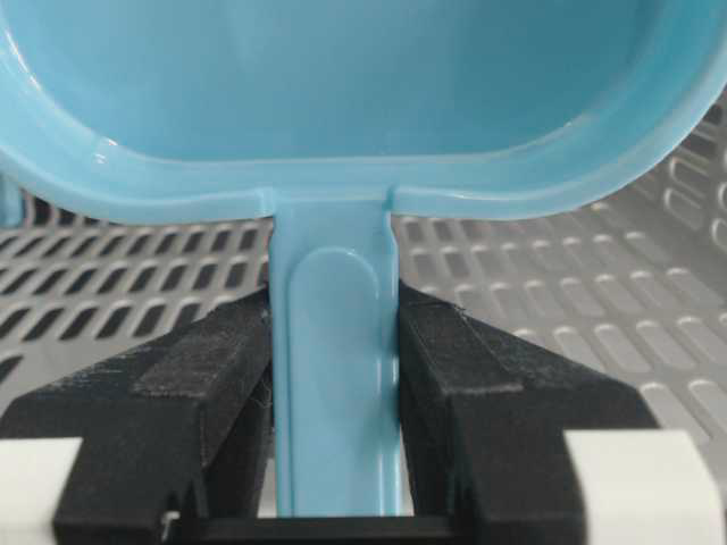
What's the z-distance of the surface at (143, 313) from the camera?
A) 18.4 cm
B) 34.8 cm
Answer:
B
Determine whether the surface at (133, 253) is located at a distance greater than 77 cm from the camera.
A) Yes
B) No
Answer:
B
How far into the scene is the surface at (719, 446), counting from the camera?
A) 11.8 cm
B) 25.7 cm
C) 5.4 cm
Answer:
B
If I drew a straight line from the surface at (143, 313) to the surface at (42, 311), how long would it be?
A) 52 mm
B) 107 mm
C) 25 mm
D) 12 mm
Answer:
A
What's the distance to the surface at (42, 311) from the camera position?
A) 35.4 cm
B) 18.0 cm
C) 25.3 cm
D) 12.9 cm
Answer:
A
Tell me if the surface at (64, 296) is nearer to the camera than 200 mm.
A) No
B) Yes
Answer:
A
